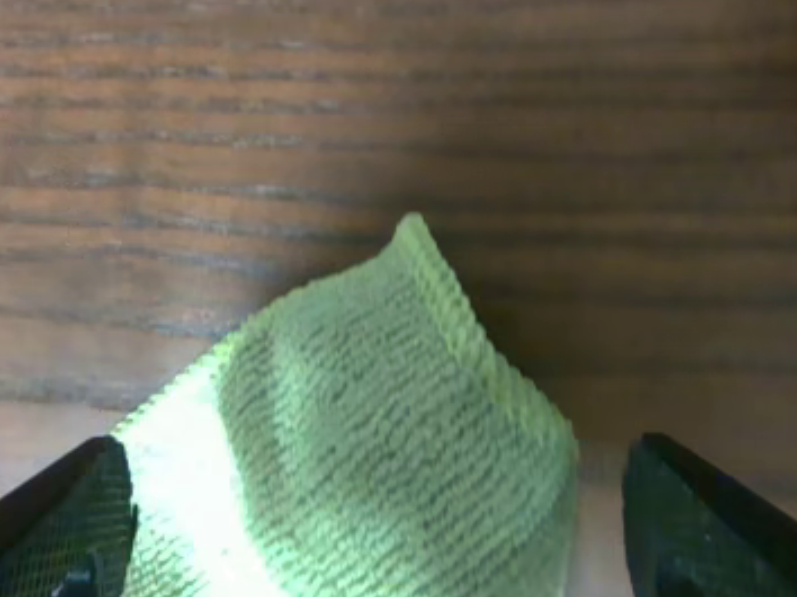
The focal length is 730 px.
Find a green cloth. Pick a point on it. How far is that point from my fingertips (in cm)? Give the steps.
Where the fingertips would meet: at (365, 497), depth ≈ 9.5 cm
Green cloth: at (352, 449), depth ≈ 10.7 cm
Ahead = object depth − fingertip depth = 10.7 − 9.5 = 1.2 cm
Right of the fingertips ≈ -0.2 cm
Down from the fingertips ≈ -0.2 cm
Distance = √(ahead² + right² + down²) = √(1.2² + (-0.2)² + (-0.2)²) = 1.2 cm
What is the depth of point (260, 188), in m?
0.121
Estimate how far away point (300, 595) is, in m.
0.108
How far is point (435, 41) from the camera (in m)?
0.115
